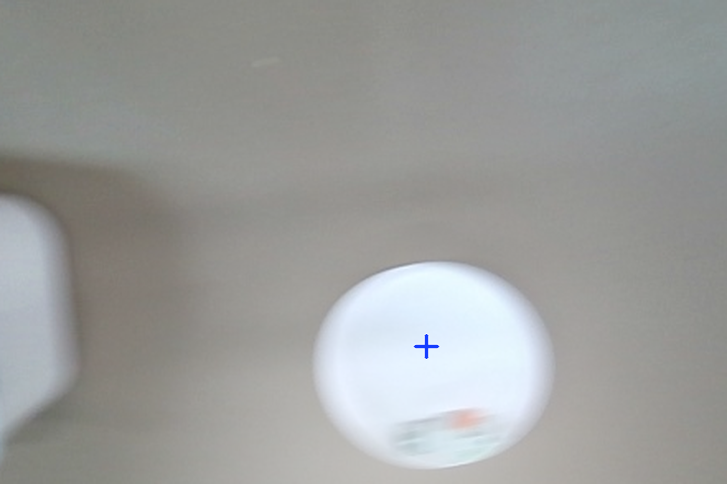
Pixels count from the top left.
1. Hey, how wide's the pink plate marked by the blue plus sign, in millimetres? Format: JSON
{"estimate_mm": 208}
